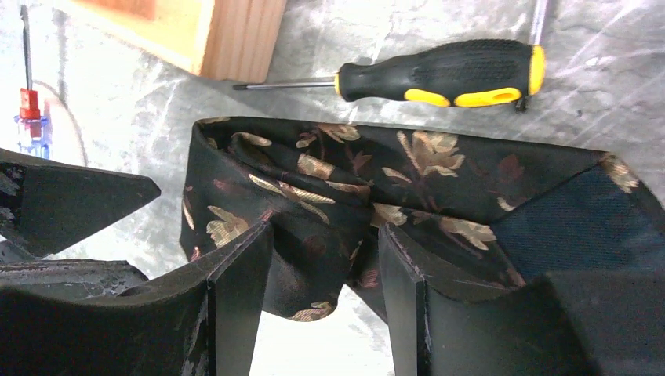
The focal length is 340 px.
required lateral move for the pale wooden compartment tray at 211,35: Left.
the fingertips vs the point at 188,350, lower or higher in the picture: Higher.
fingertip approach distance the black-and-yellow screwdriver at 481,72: 0.029 meters.
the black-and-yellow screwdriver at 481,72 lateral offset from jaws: 0.057 meters to the right.
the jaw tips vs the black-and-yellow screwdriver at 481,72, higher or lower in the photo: Lower.
